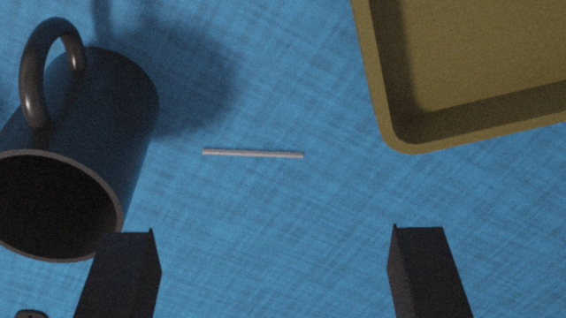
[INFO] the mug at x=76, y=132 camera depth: 248 millimetres
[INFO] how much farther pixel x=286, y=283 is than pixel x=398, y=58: 122 millimetres
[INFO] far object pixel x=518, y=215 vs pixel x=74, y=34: pixel x=518, y=215
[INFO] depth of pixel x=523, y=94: 327 millimetres
